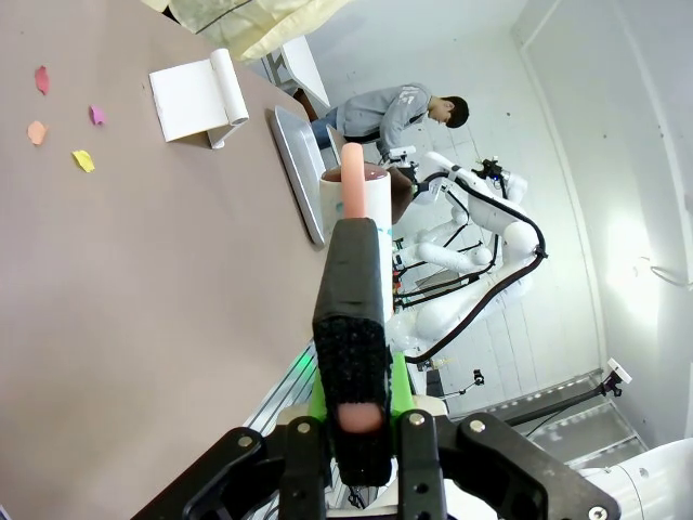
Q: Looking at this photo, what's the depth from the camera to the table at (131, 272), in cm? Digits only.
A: 32.8
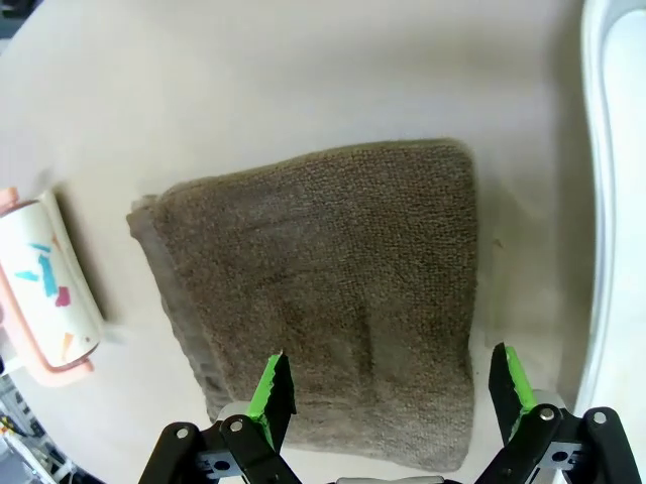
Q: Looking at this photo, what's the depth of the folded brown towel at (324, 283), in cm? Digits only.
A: 15.0
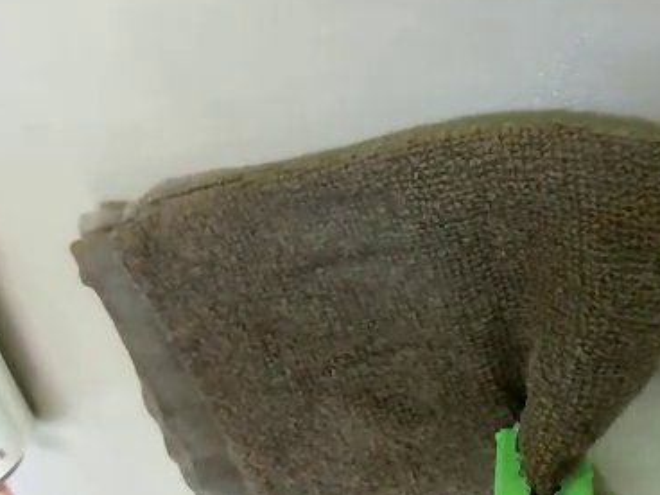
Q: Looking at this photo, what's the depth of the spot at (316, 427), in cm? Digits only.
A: 16.8
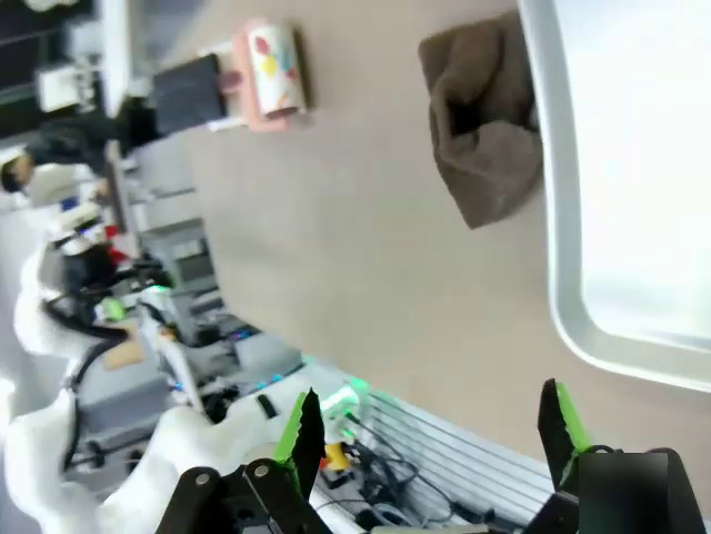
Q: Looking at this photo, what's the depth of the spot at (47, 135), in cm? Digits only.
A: 155.9
